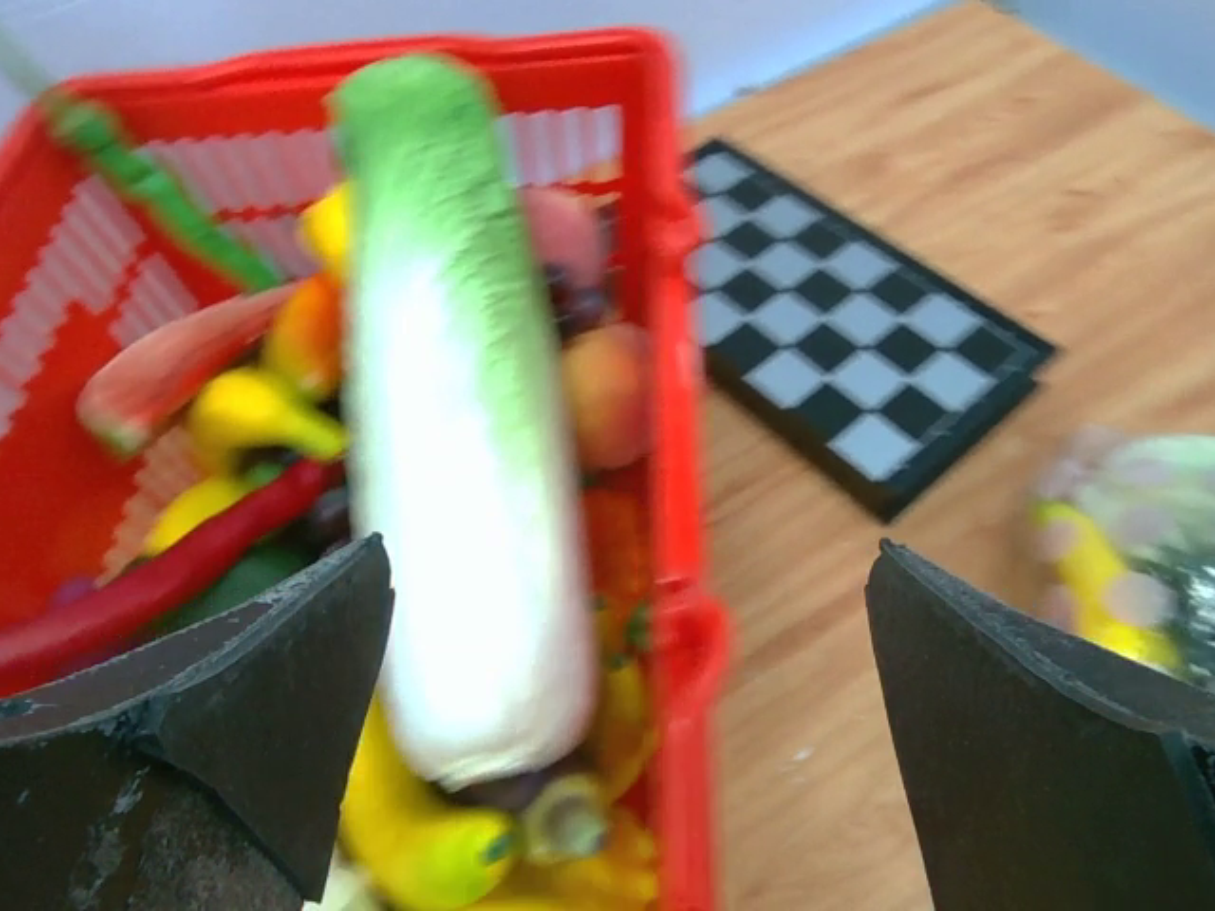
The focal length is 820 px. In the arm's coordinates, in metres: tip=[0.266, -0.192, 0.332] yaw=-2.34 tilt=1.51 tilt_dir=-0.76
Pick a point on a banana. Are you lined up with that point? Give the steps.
Banana: pixel (435, 849)
Going straight down, the gripper lands at: (663, 705)
Error right in the picture ≈ -0.073 m
Error up in the picture ≈ -0.025 m
Picture right, in the arm's axes = (cos(yaw), sin(yaw)) = (cos(-2.34), sin(-2.34)) = (-0.696, -0.718)
Picture up, in the arm's axes = (-sin(yaw), cos(yaw)) = (0.718, -0.696)
Move = error right * picture right + error up * picture up = -0.073 * (-0.696, -0.718) + (-0.025) * (0.718, -0.696) = (0.033, 0.070) m
Goal = tip + move = (0.266, -0.192) + (0.033, 0.070) = (0.299, -0.122) m
Length of the move = sqrt(0.033^2 + 0.070^2) = 0.077 m
Lined up (within 0.02 m)? 0.077 >= 0.02, so no
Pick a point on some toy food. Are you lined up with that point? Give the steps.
Toy food: pixel (608, 352)
Going straight down, the gripper lands at: (663, 705)
Error right in the picture ≈ -0.030 m
Error up in the picture ≈ 0.198 m
Picture right, in the arm's axes = (cos(yaw), sin(yaw)) = (cos(-2.34), sin(-2.34)) = (-0.696, -0.718)
Picture up, in the arm's axes = (-sin(yaw), cos(yaw)) = (0.718, -0.696)
Move = error right * picture right + error up * picture up = -0.030 * (-0.696, -0.718) + 0.198 * (0.718, -0.696) = (0.163, -0.116) m
Goal = tip + move = (0.266, -0.192) + (0.163, -0.116) = (0.429, -0.308) m
Length of the move = sqrt(0.163^2 + (-0.116)^2) = 0.200 m
Lined up (within 0.02 m)? 0.200 >= 0.02, so no
